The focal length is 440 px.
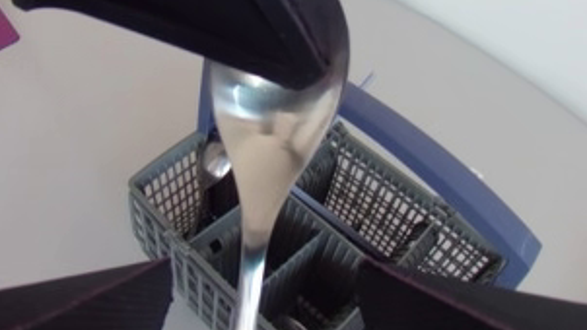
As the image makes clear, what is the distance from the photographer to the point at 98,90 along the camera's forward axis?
1.629ft

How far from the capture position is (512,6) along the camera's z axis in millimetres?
601

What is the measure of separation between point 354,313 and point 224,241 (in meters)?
0.100

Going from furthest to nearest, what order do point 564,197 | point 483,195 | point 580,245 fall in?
point 564,197 → point 580,245 → point 483,195

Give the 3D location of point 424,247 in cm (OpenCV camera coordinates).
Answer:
(9.3, 5.8, 30.0)

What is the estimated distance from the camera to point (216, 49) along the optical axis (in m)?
0.103

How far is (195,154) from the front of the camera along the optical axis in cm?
31.3

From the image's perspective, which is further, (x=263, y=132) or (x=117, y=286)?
(x=263, y=132)

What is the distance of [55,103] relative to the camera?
473mm

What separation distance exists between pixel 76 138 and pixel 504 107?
0.557 meters

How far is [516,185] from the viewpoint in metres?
0.482

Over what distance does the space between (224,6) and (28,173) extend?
15.92 inches

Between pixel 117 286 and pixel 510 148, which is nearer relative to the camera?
pixel 117 286

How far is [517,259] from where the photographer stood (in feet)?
0.550

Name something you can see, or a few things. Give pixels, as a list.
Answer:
- spoon (253, 243)

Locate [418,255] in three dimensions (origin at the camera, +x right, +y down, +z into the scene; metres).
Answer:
(0.087, 0.063, 0.295)

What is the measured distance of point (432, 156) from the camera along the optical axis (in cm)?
18.5

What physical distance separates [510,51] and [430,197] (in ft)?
1.570
